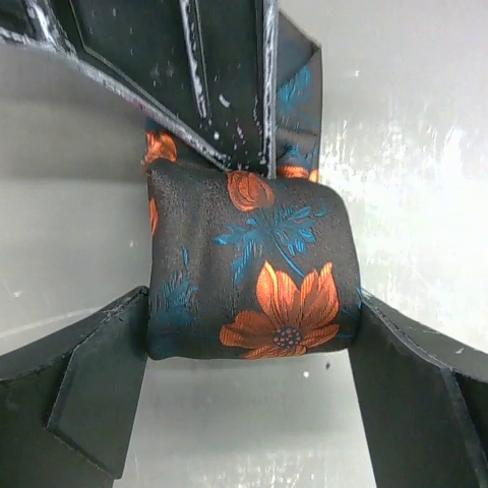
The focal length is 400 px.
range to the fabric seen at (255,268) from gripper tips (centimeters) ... 3.1
